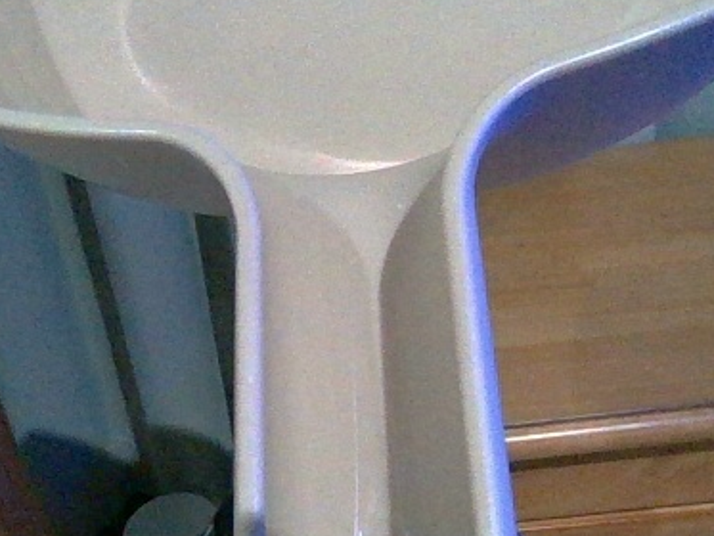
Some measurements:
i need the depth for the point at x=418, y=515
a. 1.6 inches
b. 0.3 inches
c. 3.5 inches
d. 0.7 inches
c

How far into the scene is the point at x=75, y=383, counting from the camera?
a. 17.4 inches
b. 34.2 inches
b

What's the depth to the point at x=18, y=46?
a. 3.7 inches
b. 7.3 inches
b

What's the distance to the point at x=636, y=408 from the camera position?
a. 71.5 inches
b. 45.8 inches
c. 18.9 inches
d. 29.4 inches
c

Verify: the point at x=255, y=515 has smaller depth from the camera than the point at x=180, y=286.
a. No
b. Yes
b

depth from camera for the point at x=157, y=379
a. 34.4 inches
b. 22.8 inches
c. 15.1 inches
a

